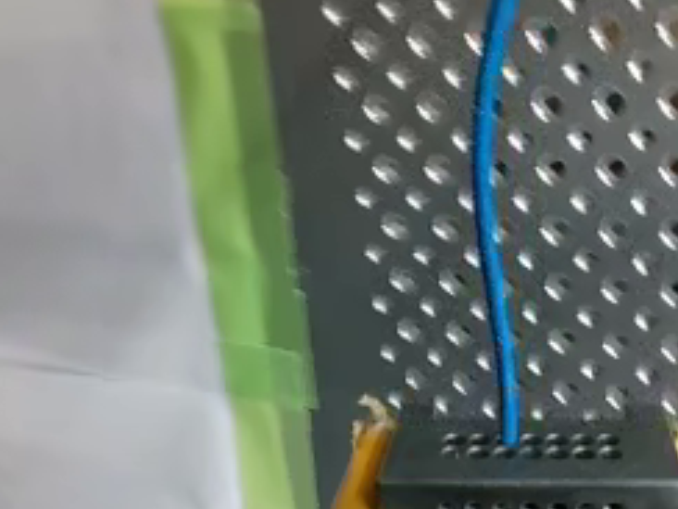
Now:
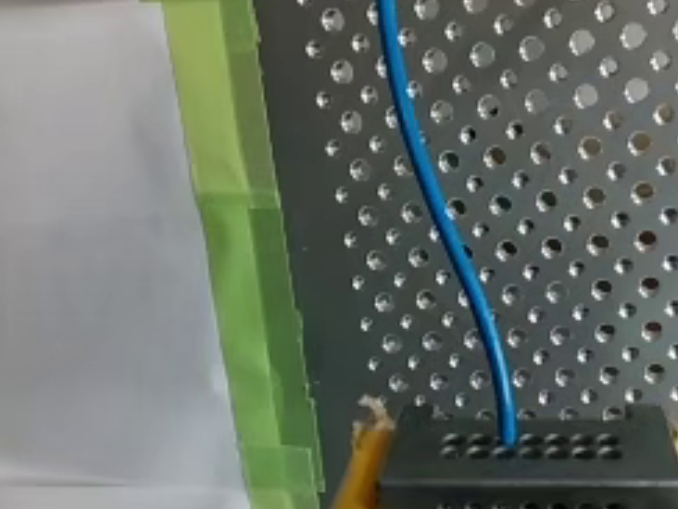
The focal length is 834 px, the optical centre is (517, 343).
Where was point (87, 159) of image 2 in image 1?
out of view
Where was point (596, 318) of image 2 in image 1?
[664, 214]
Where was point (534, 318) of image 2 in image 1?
[582, 209]
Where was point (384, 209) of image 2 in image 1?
[395, 45]
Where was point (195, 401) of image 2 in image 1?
[171, 284]
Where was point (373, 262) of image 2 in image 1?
[379, 119]
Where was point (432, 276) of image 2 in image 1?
[451, 142]
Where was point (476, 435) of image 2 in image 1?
on the gripper
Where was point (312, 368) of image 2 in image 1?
[302, 254]
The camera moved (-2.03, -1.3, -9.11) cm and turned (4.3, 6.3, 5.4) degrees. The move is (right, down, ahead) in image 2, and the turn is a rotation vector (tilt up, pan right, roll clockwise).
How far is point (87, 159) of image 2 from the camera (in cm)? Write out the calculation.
In image 1: out of view, so can't triangulate
Estimated depth ≈ 39.1 cm
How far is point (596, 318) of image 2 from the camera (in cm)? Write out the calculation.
In image 1: (664, 214)
Lens distortion: small
Without the rotation = (664, 214) rotated by (-4.3, -6.3, -5.4) degrees = (561, 270)
Parallax in y = 270 - 318 = -48 px
Pixels from centre = 270 - 343 = -73 px
Depth = (focal length · move down - pixels from centre · move ahead) / parallax = (834 · (-1.3) - (-73) · (-9.11)) / (-48) = (-1084.2 - 665.03) / (-48) = -1749.23 / (-48) = 36.4 cm
